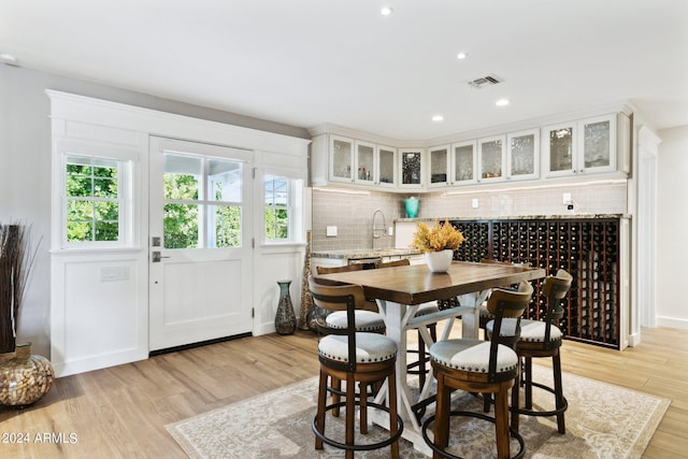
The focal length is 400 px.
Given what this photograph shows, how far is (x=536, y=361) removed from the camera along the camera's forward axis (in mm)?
3865

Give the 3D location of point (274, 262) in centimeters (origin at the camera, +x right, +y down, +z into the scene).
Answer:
(-84, 41, 485)

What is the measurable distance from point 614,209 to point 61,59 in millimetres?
5584

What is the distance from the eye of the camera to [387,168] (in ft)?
19.0

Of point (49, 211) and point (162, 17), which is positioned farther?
point (49, 211)

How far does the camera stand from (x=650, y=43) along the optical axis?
9.11 feet

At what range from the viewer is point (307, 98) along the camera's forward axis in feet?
13.1

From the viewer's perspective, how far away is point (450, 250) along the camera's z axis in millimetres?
2871

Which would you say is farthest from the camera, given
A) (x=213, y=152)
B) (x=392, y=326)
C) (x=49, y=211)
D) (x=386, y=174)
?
(x=386, y=174)

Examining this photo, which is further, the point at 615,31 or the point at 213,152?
the point at 213,152

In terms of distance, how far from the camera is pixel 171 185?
13.4 ft

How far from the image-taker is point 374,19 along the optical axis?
2.49 m

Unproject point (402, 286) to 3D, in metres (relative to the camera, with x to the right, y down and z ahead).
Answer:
(0.31, 0.30, 2.12)

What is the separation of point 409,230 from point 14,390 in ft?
15.9

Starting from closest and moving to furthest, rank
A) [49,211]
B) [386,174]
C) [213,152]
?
[49,211] → [213,152] → [386,174]

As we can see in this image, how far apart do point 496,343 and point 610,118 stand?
346cm

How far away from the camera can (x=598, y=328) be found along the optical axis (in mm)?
4336

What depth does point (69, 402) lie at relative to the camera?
2.88m

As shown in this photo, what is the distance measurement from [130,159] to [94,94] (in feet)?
2.05

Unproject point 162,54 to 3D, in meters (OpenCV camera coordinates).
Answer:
(-1.36, -1.32, 2.99)

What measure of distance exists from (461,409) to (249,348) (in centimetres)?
226

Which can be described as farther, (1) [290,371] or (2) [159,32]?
(1) [290,371]

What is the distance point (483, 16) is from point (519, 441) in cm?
247
